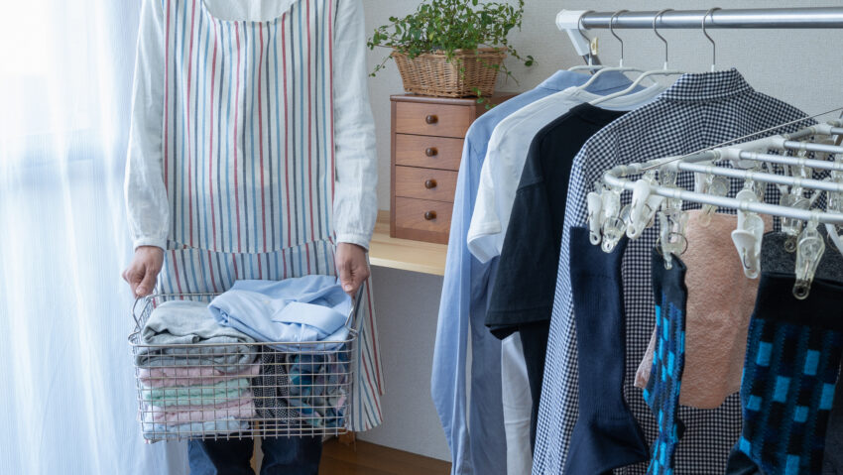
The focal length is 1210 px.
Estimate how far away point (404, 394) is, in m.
3.39
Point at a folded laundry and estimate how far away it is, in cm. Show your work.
Pixel: (287, 310)
Endpoints: (208, 306), (347, 314)
Span in pixels = sqrt((347 - 208)**2 + (314 - 306)**2) = 139 px
Real span ~ 25.0 cm
Distance = focal length * real span / span in pixels = 1210 * 25.0 / 139 = 217.6 cm
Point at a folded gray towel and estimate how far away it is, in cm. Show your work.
Pixel: (190, 332)
Endpoints: (142, 330), (257, 351)
Span in pixels = sqrt((257 - 142)**2 + (351 - 330)**2) = 117 px
Real span ~ 20.6 cm
Distance = focal length * real span / span in pixels = 1210 * 20.6 / 117 = 213.0 cm
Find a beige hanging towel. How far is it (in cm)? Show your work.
Pixel: (712, 313)
Endpoints: (702, 407), (724, 214)
Span in pixels = sqrt((724 - 702)**2 + (407 - 214)**2) = 194 px
Real span ~ 24.6 cm
Distance = focal length * real span / span in pixels = 1210 * 24.6 / 194 = 153.4 cm
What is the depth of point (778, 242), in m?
1.49
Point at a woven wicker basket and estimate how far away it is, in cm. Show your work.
Pixel: (449, 73)
Endpoints: (401, 74), (497, 70)
Span in pixels = sqrt((497 - 401)**2 + (74 - 70)**2) = 96 px
Real span ~ 21.5 cm
Distance = focal length * real span / span in pixels = 1210 * 21.5 / 96 = 271.0 cm
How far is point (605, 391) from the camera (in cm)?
163.5
